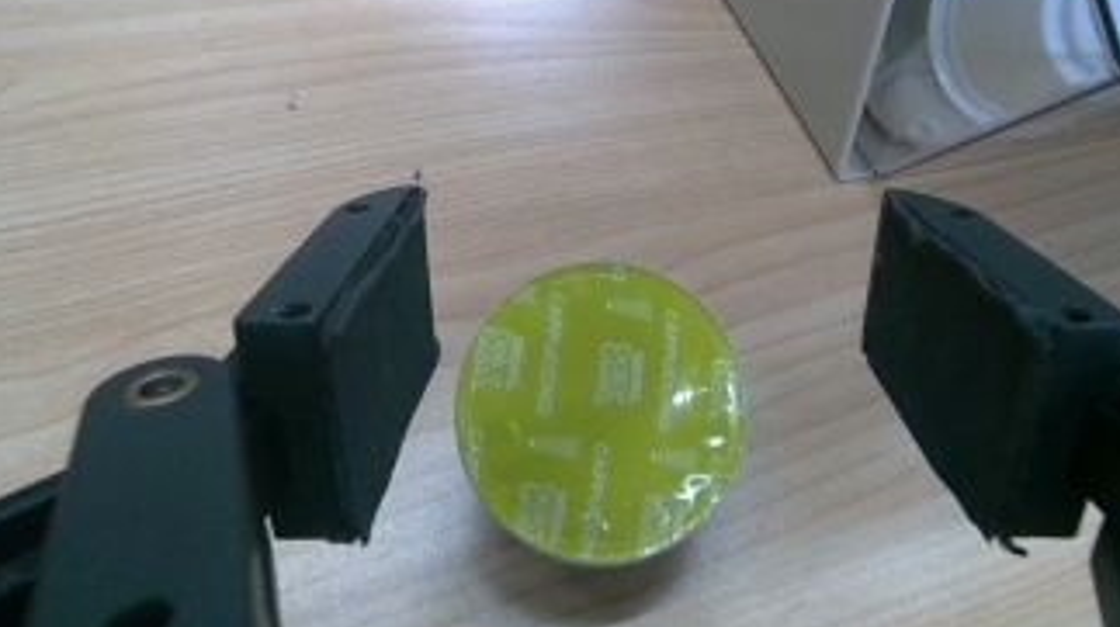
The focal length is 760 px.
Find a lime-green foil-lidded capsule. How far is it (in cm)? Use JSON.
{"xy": [601, 413], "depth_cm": 13.4}
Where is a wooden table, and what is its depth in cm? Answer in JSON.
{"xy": [130, 46], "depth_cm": 22.6}
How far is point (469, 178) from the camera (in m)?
0.208
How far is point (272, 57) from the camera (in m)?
0.228
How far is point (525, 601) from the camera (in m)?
0.147
